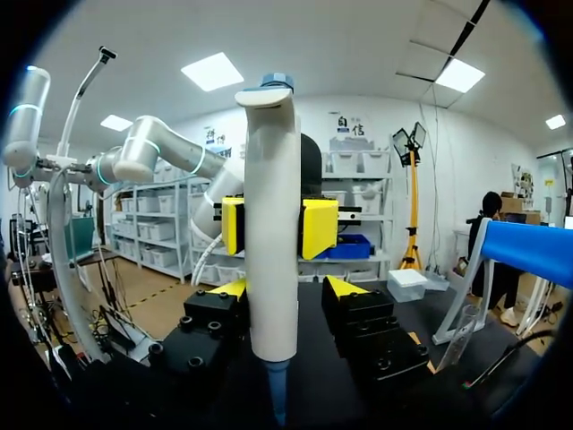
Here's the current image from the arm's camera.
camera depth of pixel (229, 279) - 1.98 m
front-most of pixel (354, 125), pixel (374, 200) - pixel (374, 200)
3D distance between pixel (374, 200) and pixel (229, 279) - 1.78 m
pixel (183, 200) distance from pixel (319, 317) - 2.49 m
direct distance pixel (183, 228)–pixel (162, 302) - 1.10 m
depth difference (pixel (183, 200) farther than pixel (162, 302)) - 0.77 m
